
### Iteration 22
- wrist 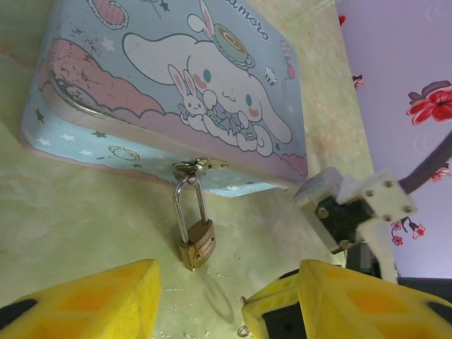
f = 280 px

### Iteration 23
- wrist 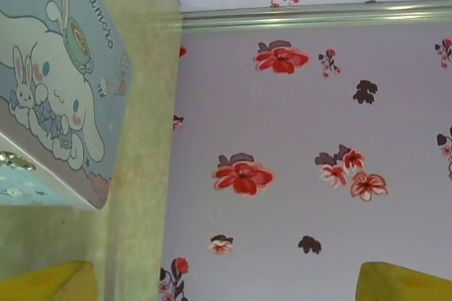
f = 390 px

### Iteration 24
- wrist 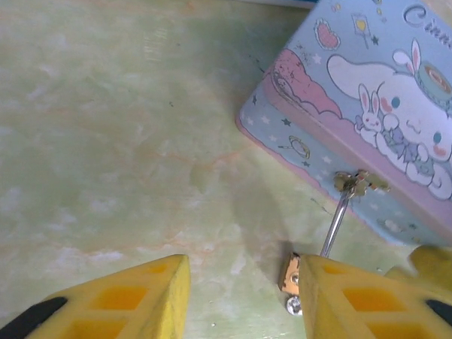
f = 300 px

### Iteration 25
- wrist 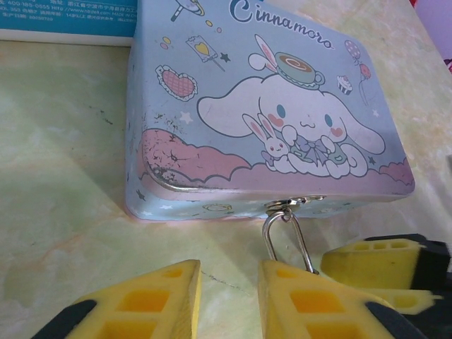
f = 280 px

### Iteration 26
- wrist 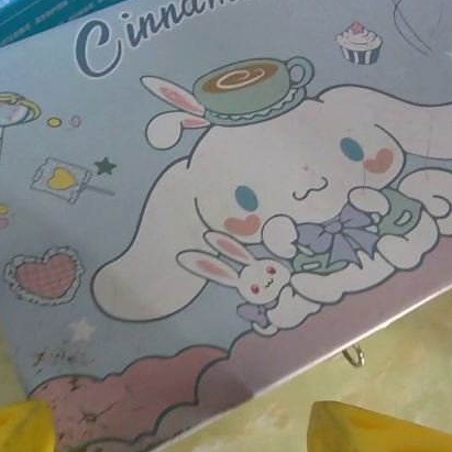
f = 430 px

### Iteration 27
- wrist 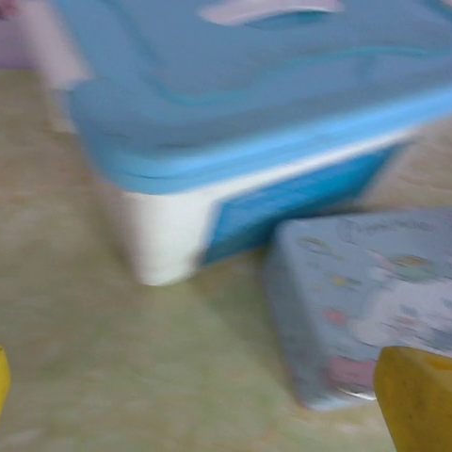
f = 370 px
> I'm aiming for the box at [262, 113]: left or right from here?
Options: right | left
right
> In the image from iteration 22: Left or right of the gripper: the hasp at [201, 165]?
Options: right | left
left
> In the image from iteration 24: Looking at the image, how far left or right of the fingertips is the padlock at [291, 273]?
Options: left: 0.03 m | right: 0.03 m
right: 0.03 m
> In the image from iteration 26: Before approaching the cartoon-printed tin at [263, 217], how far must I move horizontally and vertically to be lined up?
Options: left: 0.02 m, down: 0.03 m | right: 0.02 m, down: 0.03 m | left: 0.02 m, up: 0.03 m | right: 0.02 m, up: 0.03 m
right: 0.02 m, up: 0.03 m
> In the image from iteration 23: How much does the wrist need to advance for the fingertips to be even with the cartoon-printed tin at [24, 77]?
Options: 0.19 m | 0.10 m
0.10 m
